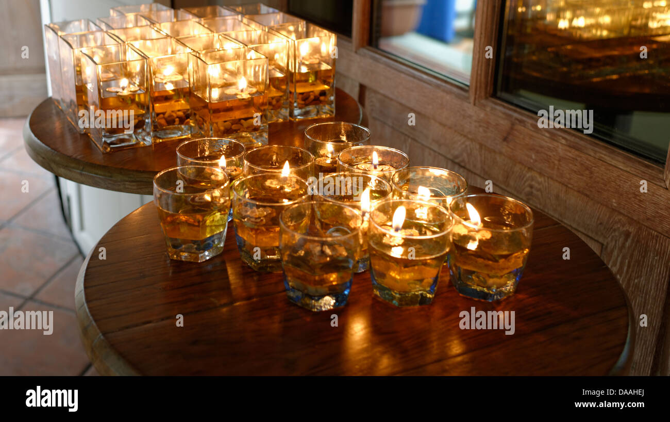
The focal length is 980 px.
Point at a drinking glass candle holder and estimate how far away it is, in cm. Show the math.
Position in the image: (319, 252)
Opposite edges: (317, 310), (321, 201)
Size in the image = sqrt((321 - 317)^2 + (310 - 201)^2) = 109 px
Real size: about 10.3 cm
Depth = focal length * real size / size in the image = 980 * 10.3 / 109 = 92.6 cm
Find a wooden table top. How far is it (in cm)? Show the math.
Position in the image: (365, 328)
Opposite edges: (80, 308), (630, 325)
Size in the image = sqrt((630 - 80)^2 + (325 - 308)^2) = 550 px
Real size: about 52.1 cm
Depth = focal length * real size / size in the image = 980 * 52.1 / 550 = 92.8 cm
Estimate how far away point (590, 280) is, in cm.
99.9
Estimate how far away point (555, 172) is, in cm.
133.7
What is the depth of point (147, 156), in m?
1.228
